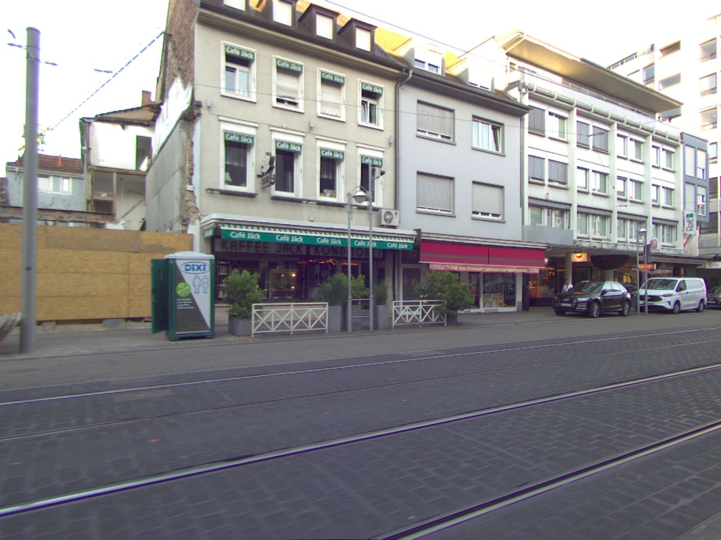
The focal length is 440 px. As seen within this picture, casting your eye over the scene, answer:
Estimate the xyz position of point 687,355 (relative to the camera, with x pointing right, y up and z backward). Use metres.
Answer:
(6.24, -1.53, -8.44)

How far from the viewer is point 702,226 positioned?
4528cm

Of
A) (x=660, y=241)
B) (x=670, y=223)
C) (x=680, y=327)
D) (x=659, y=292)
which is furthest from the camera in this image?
(x=670, y=223)

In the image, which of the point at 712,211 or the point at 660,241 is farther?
the point at 712,211

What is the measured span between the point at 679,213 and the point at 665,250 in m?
6.40

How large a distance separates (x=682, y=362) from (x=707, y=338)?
439 centimetres

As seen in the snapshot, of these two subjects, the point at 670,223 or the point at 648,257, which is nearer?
the point at 648,257

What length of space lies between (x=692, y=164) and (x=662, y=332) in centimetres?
3189

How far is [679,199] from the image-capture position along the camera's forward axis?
34621mm

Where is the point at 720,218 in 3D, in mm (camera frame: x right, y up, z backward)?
(38032, 5081, -46940)

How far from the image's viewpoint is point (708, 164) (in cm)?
4334

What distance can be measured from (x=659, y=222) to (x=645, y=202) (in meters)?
4.37

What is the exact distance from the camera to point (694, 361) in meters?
7.95

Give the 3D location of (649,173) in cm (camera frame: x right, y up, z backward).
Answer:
(2163, 671, -3299)

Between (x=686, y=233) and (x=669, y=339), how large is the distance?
3415 cm

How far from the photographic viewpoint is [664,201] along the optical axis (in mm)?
34405

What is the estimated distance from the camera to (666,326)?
13736mm

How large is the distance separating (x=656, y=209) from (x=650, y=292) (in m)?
12.1

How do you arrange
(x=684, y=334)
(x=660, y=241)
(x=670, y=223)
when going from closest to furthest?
(x=684, y=334) → (x=660, y=241) → (x=670, y=223)

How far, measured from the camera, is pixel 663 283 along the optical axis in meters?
24.8

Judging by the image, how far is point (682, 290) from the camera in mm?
25532

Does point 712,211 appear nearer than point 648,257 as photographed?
No

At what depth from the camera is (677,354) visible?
27.8ft
